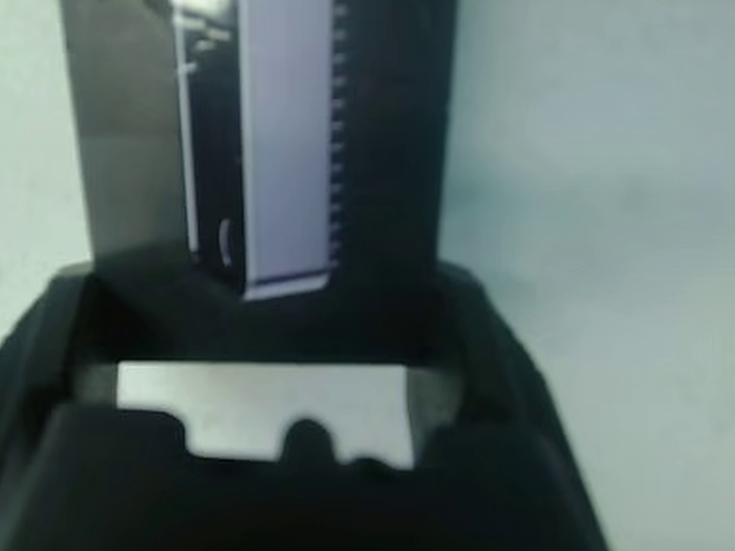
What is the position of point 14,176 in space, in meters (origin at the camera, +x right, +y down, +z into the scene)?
(-0.078, -0.023, 0.115)

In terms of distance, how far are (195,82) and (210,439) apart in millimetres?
89

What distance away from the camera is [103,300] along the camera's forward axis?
9.4 cm

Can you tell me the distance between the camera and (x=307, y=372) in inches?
5.38

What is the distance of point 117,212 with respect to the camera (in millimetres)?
91

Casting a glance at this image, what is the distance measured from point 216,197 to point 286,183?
1.2cm

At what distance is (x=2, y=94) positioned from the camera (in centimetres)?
11.1

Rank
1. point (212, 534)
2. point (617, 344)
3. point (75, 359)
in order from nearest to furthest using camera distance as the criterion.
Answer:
point (212, 534) → point (75, 359) → point (617, 344)

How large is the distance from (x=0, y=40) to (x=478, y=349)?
0.11 metres

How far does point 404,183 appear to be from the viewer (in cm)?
9.6

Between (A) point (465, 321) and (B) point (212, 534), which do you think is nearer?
(B) point (212, 534)

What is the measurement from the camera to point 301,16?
0.284 feet

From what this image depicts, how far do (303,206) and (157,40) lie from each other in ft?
0.11

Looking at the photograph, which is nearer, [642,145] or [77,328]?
[77,328]

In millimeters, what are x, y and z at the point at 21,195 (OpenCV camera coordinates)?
(-77, -18, 116)

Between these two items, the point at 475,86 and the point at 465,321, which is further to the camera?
the point at 475,86

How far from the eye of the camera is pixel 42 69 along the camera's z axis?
11.1 cm

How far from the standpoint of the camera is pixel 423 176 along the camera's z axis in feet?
0.32

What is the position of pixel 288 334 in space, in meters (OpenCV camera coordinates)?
(-0.014, 0.011, 0.099)

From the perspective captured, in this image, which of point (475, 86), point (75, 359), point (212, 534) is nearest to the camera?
point (212, 534)

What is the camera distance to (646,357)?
5.83 inches
